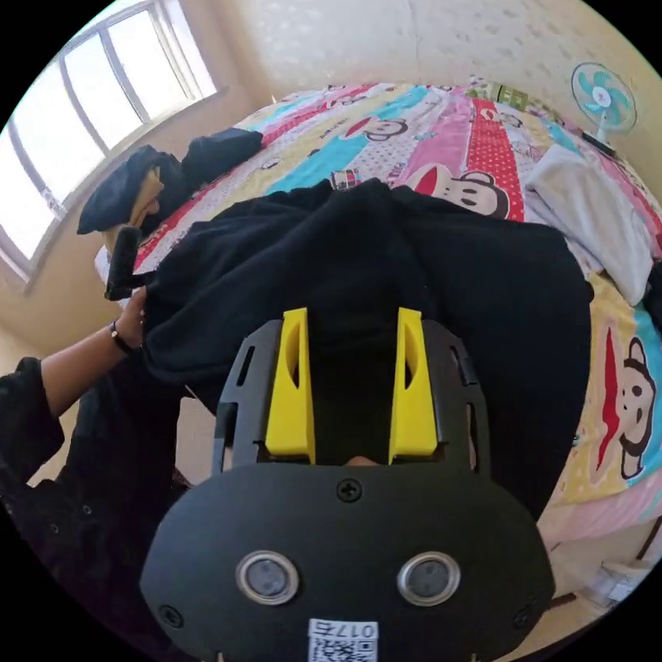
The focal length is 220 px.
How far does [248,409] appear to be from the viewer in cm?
7.2

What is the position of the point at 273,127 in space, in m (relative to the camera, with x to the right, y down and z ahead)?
(-0.252, -0.805, 0.643)

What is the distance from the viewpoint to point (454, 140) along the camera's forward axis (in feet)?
1.160

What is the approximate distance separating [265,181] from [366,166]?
21.6 centimetres

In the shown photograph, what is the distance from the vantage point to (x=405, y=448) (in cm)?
6.0

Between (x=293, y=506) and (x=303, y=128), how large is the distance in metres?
0.858

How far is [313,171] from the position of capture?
375mm

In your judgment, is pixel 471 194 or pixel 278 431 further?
pixel 471 194

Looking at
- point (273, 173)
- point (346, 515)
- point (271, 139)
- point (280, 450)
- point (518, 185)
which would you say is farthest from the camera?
point (271, 139)

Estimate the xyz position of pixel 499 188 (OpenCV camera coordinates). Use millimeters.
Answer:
(284, -242, 257)

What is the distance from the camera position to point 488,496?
0.128 feet

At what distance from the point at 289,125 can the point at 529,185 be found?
814mm

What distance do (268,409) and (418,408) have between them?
51 mm

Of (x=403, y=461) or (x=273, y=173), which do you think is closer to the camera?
(x=403, y=461)

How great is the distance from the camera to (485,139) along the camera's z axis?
338 mm

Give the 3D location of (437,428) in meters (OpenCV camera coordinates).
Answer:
(0.034, 0.032, 0.063)

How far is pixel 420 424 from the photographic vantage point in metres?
0.065

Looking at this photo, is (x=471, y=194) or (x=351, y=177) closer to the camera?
(x=471, y=194)

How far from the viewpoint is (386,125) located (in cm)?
43.5

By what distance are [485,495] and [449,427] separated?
0.026 metres

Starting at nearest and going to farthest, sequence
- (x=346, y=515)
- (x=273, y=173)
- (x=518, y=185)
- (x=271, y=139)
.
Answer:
(x=346, y=515), (x=518, y=185), (x=273, y=173), (x=271, y=139)

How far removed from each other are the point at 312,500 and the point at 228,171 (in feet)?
2.426

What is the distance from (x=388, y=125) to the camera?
43.1cm
